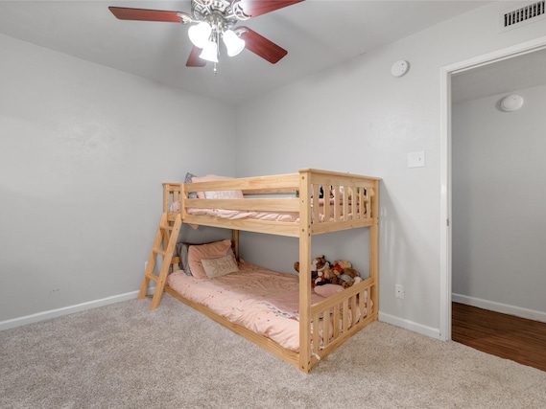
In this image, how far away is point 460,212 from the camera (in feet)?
9.86

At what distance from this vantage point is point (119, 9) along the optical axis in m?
1.37

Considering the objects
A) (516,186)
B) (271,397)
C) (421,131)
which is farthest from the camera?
(516,186)

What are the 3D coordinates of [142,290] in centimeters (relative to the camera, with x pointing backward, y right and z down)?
(-278, -133, 87)

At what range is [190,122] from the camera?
10.6 feet

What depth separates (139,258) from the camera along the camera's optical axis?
2830 mm

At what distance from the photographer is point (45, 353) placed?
178cm

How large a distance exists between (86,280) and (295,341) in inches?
78.6

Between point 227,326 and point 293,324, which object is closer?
point 293,324

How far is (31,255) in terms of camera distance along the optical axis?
220cm

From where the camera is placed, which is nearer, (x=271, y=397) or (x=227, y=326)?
(x=271, y=397)

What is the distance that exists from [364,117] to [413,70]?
0.48 metres

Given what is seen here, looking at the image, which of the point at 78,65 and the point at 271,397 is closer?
the point at 271,397

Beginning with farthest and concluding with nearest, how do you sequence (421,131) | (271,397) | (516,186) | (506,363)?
(516,186) > (421,131) > (506,363) > (271,397)

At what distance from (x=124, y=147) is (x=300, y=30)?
193 centimetres

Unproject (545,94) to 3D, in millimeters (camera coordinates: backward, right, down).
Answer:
(-2535, 2341, -951)

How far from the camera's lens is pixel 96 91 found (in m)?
2.52

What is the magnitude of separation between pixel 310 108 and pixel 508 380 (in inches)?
98.7

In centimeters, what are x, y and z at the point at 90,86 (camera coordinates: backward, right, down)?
(-249, -167, -108)

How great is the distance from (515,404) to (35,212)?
3376 millimetres

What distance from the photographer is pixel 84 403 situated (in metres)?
1.37

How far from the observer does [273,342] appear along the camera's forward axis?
187cm

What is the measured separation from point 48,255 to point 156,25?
6.70 ft
